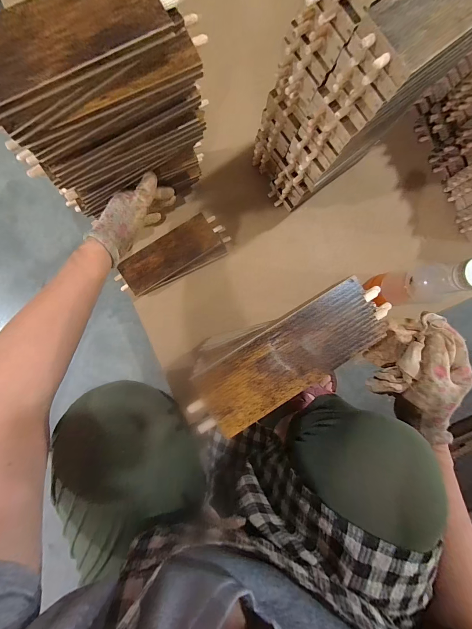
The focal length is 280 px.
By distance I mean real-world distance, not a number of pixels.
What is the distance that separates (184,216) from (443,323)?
0.435 meters

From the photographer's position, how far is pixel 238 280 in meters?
0.519

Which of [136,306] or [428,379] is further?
[136,306]

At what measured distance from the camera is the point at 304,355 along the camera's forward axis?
0.851ft

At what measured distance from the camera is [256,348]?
0.847 ft

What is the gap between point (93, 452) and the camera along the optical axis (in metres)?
0.262

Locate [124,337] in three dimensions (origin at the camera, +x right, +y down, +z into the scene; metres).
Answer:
(-0.256, 0.053, 0.644)

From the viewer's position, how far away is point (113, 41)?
0.222 meters

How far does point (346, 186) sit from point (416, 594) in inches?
22.77

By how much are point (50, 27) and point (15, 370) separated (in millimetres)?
285

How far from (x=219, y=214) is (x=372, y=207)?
0.982 feet

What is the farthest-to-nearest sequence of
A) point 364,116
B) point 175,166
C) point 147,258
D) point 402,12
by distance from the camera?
point 147,258 > point 175,166 > point 364,116 > point 402,12

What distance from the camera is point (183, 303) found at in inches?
20.72

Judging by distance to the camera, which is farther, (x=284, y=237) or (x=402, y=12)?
(x=284, y=237)

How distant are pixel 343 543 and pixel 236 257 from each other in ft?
1.376

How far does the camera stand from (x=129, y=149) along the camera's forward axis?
1.080ft

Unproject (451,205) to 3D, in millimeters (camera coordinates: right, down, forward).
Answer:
(422, -213, 549)

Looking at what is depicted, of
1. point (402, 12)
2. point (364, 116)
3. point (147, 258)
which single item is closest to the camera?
point (402, 12)

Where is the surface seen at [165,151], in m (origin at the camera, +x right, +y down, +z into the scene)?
(-0.092, -0.214, 0.369)

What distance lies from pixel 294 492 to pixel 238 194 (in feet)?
1.570

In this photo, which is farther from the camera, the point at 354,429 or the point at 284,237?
the point at 284,237

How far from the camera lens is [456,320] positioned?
70.4 centimetres

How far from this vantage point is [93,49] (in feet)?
0.724
